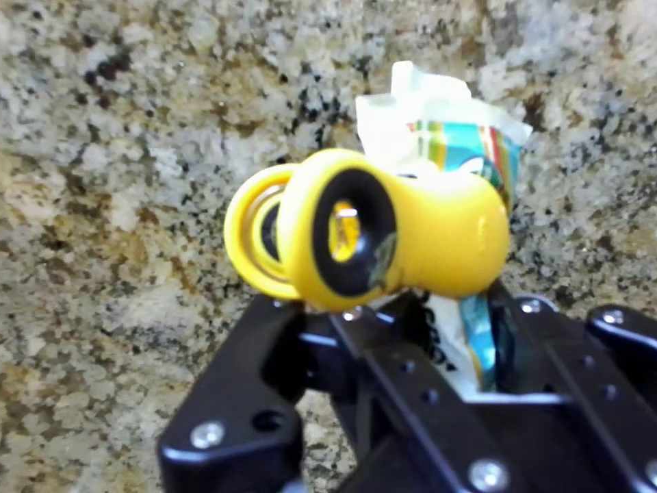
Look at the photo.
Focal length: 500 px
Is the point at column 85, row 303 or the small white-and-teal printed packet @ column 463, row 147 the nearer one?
small white-and-teal printed packet @ column 463, row 147
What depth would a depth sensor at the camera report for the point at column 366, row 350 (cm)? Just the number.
10.9
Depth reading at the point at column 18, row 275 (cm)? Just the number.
24.9
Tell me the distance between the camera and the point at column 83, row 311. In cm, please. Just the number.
25.3
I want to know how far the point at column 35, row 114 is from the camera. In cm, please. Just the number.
21.9
